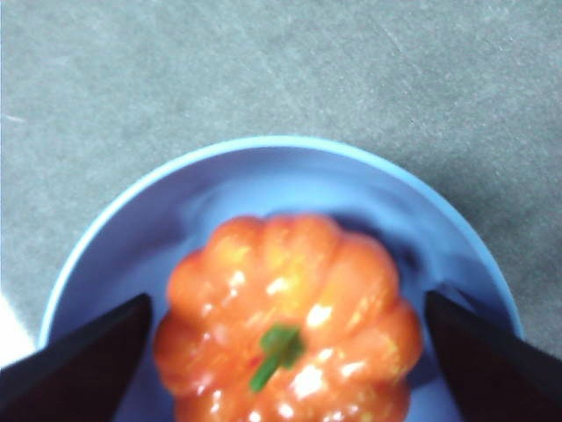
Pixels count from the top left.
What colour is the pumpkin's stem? The stem is green.
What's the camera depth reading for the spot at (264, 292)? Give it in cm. Around 10.8 cm.
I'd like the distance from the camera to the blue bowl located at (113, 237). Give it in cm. Around 11.8 cm.
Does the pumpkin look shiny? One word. Yes
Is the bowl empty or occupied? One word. Occupied
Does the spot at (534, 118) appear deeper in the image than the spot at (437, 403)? Yes.
